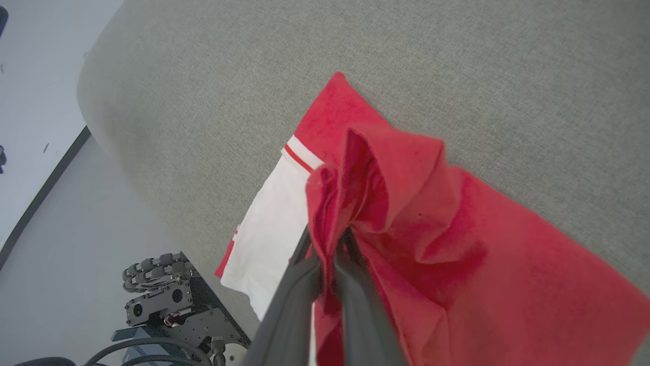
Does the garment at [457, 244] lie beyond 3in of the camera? yes
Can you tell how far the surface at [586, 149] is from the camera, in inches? 5.9
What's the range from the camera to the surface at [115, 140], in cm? 31.8
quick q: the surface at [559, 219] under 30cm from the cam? yes
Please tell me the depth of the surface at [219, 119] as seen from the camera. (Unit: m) 0.250
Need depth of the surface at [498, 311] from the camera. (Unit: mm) 144
